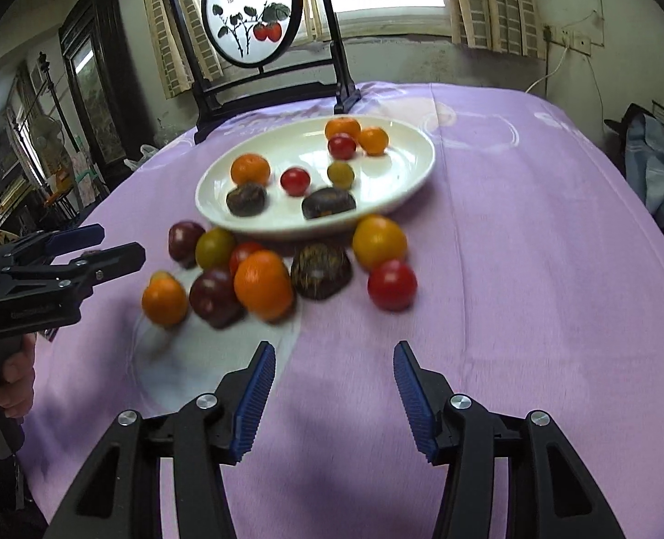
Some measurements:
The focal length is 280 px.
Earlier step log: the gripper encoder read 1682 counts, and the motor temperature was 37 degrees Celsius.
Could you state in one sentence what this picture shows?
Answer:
The picture shows black grippers with blue pads near a purple-covered table on which small, colorful round produce lies on and in front of a white plate.
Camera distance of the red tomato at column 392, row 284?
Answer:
0.161 m
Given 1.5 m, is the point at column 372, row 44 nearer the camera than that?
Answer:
yep
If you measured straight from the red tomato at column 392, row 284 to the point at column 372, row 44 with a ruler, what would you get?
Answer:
1.109 m
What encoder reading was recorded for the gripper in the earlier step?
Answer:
The recorded gripper encoder reading was 1682 counts.
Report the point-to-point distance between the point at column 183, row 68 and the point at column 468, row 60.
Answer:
1.155 m
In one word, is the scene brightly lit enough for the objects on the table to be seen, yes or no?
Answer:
Yes
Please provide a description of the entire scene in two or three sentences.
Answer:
A table covered with a light purple cloth holds a white oval plate and an assortment of small round produce in orange, red, yellow-green and dark brown, some on the plate and some on the cloth. Black gripper jaws with blue inner pads extend from the bottom edge, and another black gripper enters from the left, with a hand visible beside it. Behind the plate stands a black frame with a decorative oval panel, and curtains and a window are visible in the background.
